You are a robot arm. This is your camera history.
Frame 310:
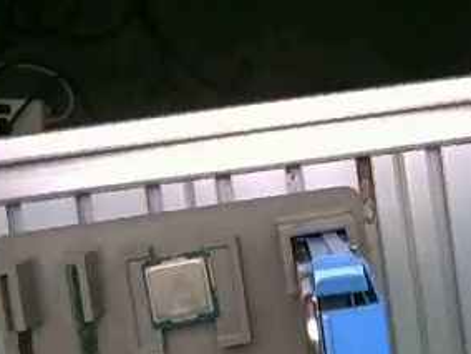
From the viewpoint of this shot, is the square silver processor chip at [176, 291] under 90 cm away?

Yes.

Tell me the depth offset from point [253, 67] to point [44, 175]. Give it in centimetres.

-81.7

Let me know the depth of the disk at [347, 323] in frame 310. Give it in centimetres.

21.0

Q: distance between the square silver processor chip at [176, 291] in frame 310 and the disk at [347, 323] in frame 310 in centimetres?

16.0

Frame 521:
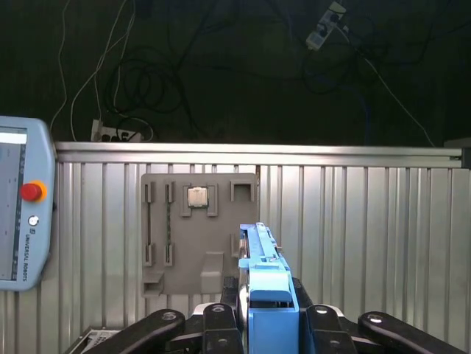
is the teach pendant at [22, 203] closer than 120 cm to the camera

Yes.

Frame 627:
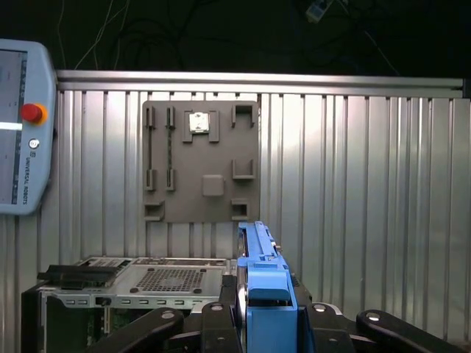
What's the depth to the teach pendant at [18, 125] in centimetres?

48.9

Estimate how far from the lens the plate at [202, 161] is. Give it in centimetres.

52.1

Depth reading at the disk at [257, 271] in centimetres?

13.0

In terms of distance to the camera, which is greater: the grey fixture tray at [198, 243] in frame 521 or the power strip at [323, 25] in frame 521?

power strip

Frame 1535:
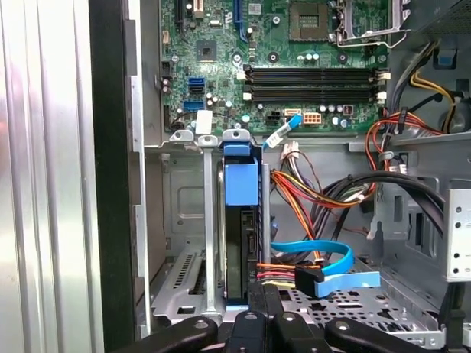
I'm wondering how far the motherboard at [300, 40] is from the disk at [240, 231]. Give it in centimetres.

23.0

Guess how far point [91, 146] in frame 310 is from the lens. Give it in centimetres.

37.7

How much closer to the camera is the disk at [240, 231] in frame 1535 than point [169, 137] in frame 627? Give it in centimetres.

31.6

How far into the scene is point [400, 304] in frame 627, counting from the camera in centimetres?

54.1

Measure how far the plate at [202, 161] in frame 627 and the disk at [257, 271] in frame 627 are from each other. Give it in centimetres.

40.4

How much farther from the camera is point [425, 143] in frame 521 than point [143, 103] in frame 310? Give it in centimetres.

18.7

